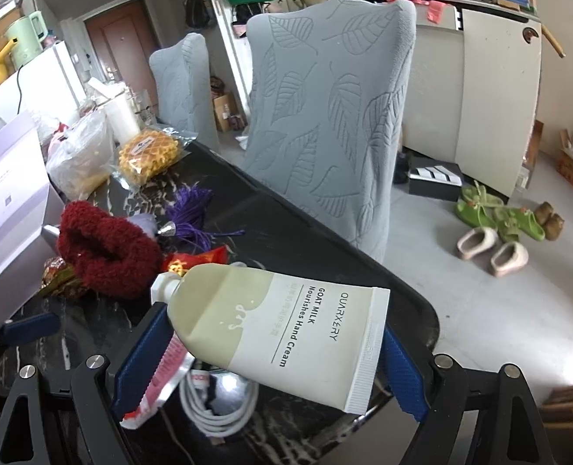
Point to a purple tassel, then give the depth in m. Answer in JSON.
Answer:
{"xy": [187, 202], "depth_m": 0.284}

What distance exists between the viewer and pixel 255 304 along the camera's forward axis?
106 mm

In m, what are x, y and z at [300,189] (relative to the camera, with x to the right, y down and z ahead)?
(0.029, -0.090, 0.556)

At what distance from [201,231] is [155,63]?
0.930 m

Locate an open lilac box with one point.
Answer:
[8,211]

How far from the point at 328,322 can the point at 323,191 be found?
0.432 metres

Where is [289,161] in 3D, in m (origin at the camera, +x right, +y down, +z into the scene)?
(0.007, -0.153, 0.568)

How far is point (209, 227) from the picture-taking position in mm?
263

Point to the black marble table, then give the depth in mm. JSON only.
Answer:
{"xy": [310, 254], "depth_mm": 218}

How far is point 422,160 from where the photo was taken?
131.8 cm

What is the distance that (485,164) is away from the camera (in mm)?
1110

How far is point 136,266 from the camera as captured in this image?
7.25 inches

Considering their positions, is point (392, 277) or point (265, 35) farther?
point (265, 35)

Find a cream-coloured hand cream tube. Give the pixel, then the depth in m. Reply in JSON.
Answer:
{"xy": [275, 324], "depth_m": 0.099}

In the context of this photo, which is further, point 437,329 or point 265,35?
point 265,35

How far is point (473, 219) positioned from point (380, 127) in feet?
3.337

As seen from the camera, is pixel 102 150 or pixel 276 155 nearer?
pixel 102 150

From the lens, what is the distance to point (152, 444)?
0.120 metres

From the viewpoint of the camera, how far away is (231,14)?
147.2 centimetres

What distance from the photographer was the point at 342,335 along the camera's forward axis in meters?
0.093

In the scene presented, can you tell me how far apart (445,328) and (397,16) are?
944 mm
